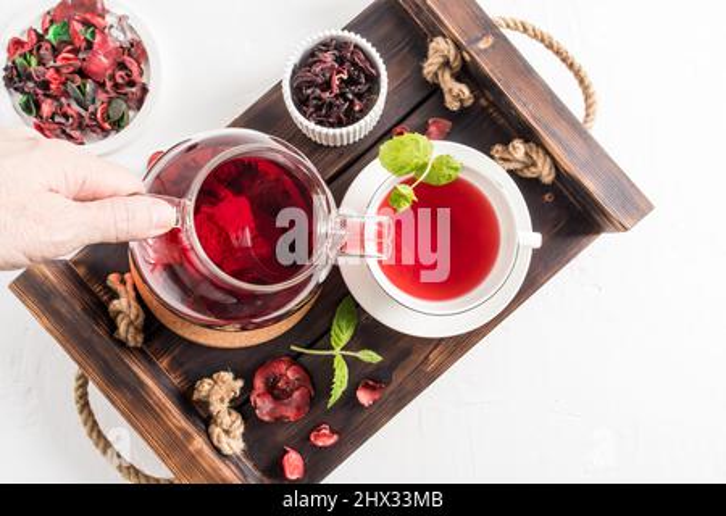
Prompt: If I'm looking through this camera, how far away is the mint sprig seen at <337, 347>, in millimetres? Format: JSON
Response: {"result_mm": 937}

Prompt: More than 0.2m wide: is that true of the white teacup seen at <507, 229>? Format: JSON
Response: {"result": false}

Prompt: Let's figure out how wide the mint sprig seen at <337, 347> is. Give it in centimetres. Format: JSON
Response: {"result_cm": 6.9}

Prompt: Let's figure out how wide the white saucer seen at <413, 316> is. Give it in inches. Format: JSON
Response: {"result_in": 5.8}

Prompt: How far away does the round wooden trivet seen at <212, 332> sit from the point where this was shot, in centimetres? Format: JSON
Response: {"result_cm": 93.6}

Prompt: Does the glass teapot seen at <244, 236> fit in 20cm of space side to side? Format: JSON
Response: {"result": true}

